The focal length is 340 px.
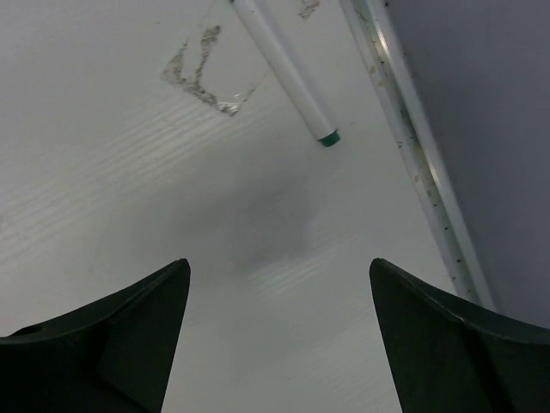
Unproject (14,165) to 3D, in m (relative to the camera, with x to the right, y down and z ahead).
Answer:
(-0.141, -0.024, 0.176)

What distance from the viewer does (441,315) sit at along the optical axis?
8.7 centimetres

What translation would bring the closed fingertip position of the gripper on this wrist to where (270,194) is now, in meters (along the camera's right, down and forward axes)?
(-0.006, -0.028, 0.055)

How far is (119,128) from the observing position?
183 mm

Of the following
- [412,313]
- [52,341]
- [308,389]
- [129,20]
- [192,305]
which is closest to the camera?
[52,341]

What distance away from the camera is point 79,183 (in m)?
0.184

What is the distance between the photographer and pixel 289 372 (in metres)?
0.225

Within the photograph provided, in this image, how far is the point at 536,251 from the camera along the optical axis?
0.210 meters

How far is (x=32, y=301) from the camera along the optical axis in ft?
0.618

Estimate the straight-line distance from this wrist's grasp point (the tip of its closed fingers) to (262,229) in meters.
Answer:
0.059

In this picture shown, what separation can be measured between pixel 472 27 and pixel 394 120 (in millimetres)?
62

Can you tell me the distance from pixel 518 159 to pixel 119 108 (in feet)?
0.729

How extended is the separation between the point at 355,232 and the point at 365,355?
89 millimetres

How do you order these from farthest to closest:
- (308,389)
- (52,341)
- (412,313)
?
(308,389)
(412,313)
(52,341)

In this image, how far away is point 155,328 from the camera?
0.350ft

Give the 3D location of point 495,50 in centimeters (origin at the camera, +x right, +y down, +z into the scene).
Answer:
(10.6, -8.0, 16.6)

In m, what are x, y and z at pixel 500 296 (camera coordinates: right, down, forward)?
(0.161, 0.062, 0.245)

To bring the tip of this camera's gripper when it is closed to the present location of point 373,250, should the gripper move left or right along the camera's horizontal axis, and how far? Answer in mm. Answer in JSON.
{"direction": "right", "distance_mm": 62}

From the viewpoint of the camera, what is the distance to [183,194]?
0.195m

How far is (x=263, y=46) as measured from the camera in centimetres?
18.8

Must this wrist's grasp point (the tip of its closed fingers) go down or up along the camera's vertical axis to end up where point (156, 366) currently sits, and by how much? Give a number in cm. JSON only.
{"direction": "down", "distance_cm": 3.2}

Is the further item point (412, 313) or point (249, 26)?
point (249, 26)

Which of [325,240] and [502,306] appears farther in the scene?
[502,306]

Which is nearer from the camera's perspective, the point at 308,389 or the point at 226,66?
the point at 226,66

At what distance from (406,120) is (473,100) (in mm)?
39

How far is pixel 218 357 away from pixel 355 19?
0.735ft

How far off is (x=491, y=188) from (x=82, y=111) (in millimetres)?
244
